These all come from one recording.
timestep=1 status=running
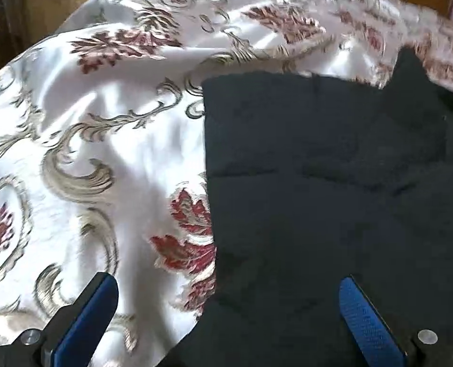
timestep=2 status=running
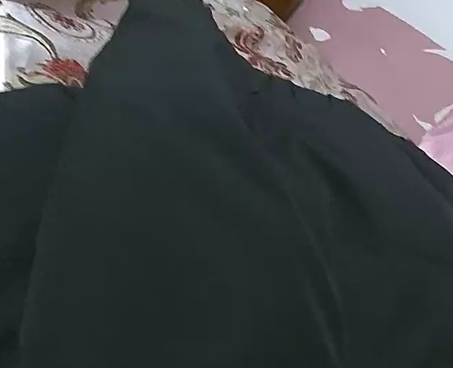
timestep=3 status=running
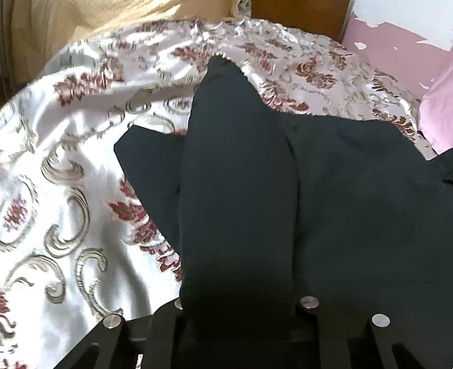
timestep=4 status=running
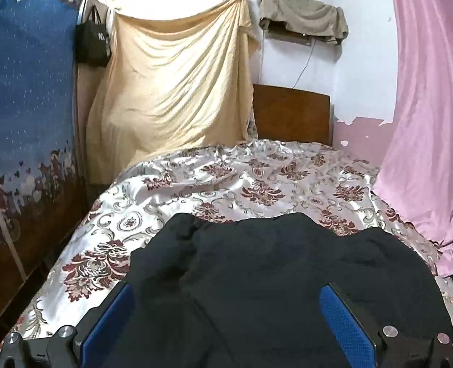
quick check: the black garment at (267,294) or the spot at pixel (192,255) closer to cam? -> The black garment at (267,294)
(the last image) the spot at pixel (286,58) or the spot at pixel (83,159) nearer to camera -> The spot at pixel (83,159)
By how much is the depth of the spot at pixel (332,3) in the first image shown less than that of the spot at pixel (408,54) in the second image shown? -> 21.1 in
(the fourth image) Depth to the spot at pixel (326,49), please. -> 65.5 in
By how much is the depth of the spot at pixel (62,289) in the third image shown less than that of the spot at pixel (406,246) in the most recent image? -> 7.1 in
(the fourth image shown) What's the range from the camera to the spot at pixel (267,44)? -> 67.0 in
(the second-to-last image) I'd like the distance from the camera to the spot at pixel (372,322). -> 2.4 in
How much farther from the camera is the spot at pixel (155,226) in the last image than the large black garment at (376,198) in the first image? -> 12.6 in
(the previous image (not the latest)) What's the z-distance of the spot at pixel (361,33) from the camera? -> 45.7 in
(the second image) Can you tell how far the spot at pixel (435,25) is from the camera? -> 48.4 in
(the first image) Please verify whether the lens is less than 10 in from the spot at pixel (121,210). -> Yes
